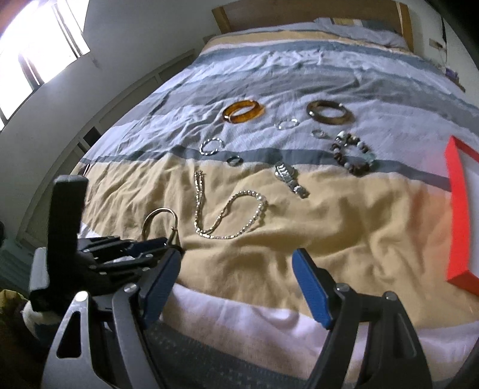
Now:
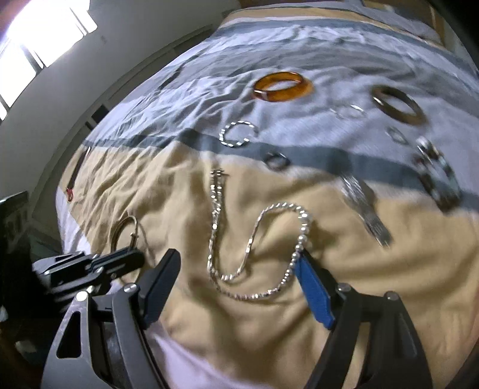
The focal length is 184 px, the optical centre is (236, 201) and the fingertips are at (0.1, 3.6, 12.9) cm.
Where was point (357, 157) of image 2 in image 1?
[285, 151]
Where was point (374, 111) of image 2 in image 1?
[306, 121]
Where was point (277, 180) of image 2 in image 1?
[234, 171]
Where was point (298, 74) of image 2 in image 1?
[255, 101]
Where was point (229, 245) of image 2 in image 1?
[206, 211]
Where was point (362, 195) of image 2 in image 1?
[287, 173]
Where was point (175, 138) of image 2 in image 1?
[168, 151]
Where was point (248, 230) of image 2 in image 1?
[218, 201]
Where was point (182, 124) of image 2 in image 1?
[172, 142]
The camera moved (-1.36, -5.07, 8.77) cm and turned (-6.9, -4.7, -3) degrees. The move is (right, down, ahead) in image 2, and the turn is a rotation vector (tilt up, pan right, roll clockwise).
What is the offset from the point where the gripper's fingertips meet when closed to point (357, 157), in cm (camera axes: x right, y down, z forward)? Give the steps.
In image 1: (285, 151)
Lens distortion: too large to triangulate
Depth by eye ≈ 12.6 cm
Right of the camera ≈ 10.1 cm
Down from the camera ≈ -3.6 cm
Offset = (right, down, depth) − fingertips = (10.1, -3.6, 12.6) − (0.1, 3.6, 12.9) = (10.0, -7.2, -0.3) cm
Between the fingers? no
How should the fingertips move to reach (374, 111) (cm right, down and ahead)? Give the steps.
In image 1: (306, 121)
Lens distortion: too large to triangulate
Depth by eye ≈ 14.1 cm
Right of the camera ≈ 15.1 cm
Down from the camera ≈ -9.8 cm
Offset = (right, down, depth) − fingertips = (15.1, -9.8, 14.1) − (0.1, 3.6, 12.9) = (15.0, -13.4, 1.2) cm
Between the fingers? no
